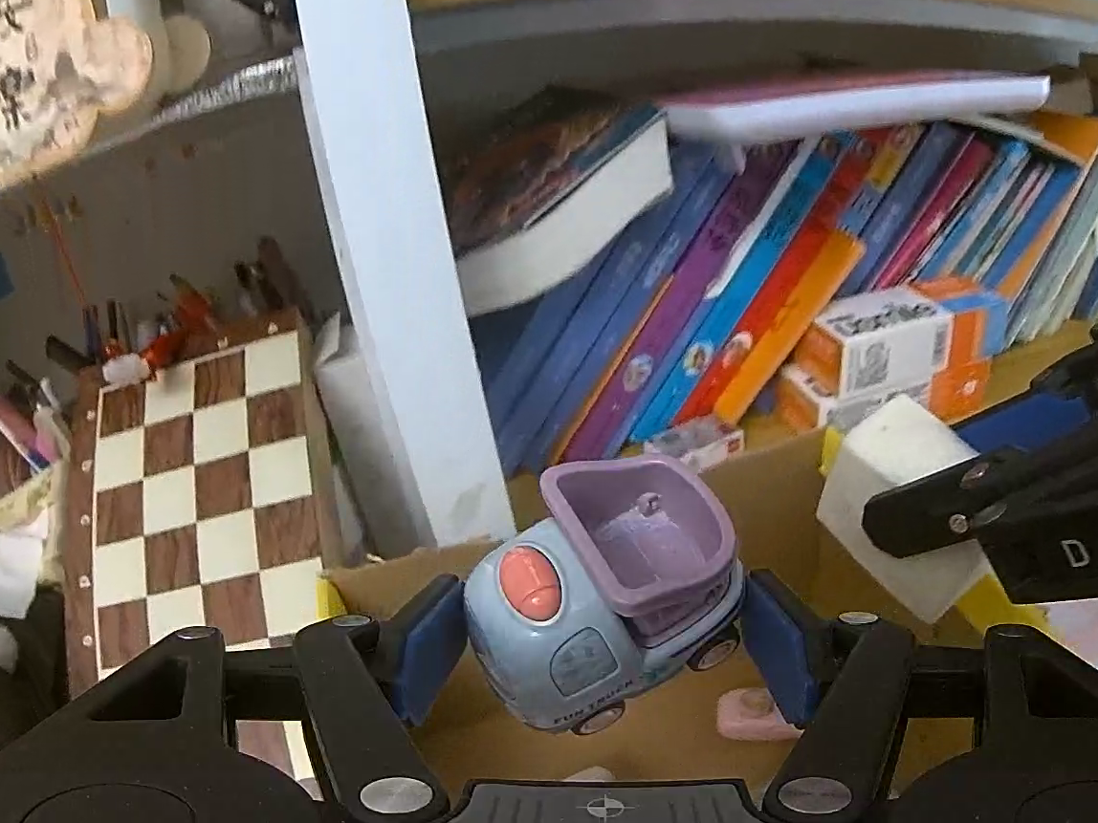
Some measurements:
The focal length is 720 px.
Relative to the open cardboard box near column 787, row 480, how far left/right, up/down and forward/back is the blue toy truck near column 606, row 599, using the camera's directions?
left 8.3 cm, down 0.1 cm, back 20.5 cm
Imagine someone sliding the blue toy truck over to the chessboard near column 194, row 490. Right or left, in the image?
left
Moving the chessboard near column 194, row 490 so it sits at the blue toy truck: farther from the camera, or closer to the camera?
closer
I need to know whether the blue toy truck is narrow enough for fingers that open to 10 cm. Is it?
yes
